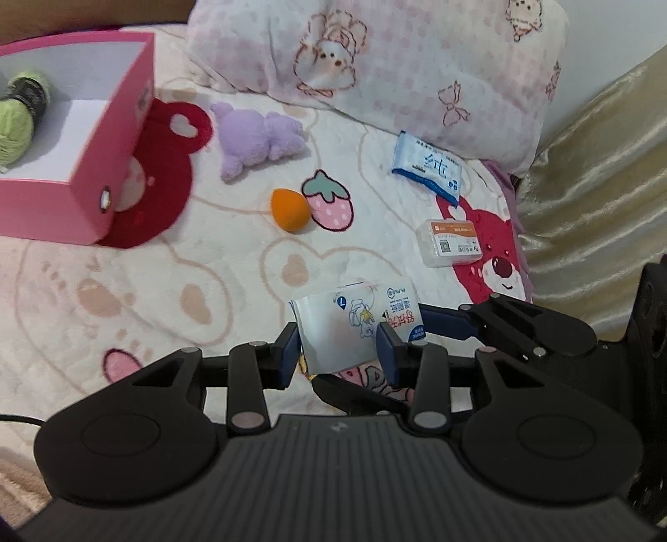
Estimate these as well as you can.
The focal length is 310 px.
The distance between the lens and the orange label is 0.389 metres.
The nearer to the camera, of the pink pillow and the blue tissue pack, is the pink pillow.
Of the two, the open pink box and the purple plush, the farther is the purple plush.
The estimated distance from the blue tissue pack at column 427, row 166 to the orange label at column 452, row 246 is 0.134 metres.
